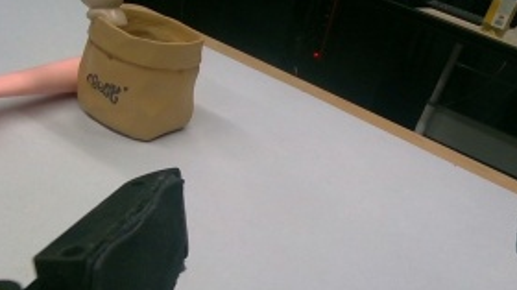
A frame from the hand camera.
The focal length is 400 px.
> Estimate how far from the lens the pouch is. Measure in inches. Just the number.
10.5
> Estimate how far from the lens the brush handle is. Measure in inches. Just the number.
10.8
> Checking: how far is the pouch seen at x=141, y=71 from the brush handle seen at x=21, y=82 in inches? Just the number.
3.4
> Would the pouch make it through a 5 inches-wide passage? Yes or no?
yes
